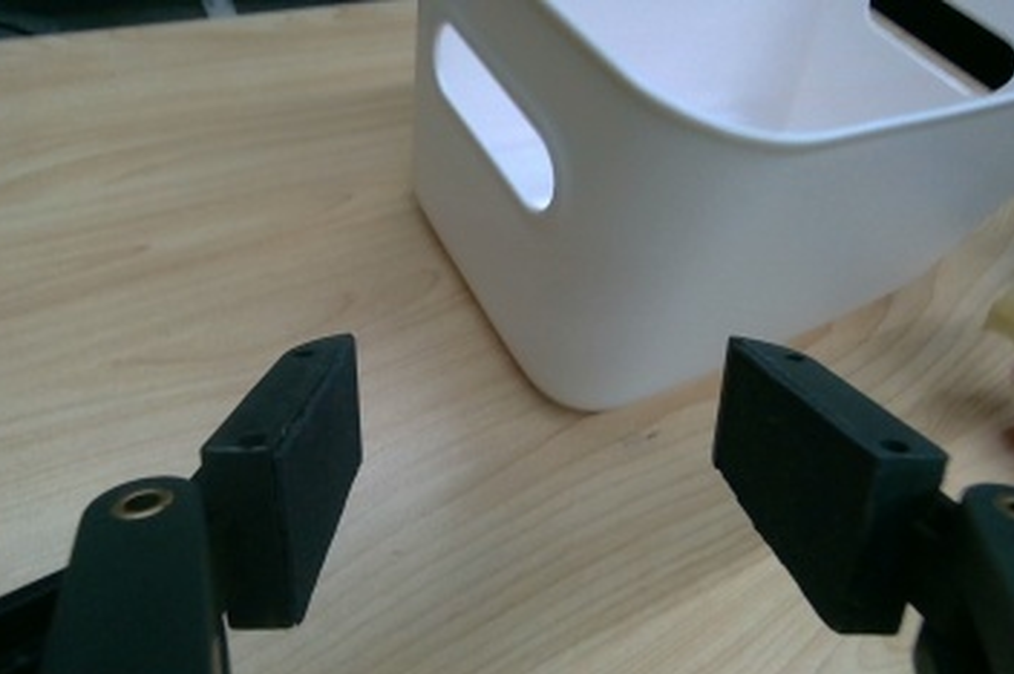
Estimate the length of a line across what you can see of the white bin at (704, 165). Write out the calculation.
Actual span ~ 24.7 cm
Opposite edges: (422, 204), (1001, 204)
Span in the image = 1001 - 422 = 579 px
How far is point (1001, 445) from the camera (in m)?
0.294
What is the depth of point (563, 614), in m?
0.220
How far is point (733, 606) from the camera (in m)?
0.231
